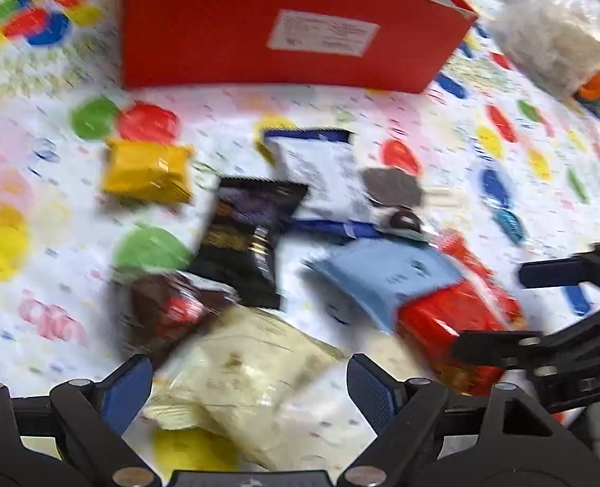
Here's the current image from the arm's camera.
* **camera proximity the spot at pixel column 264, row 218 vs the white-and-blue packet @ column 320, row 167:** The spot at pixel column 264, row 218.
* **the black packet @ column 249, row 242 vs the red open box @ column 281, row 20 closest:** The black packet.
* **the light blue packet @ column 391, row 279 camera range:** 8.3 in.
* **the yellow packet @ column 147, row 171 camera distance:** 7.9 in.
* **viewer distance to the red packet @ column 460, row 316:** 8.6 in.
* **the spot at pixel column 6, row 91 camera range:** 8.4 in.
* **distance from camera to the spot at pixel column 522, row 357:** 6.3 in.
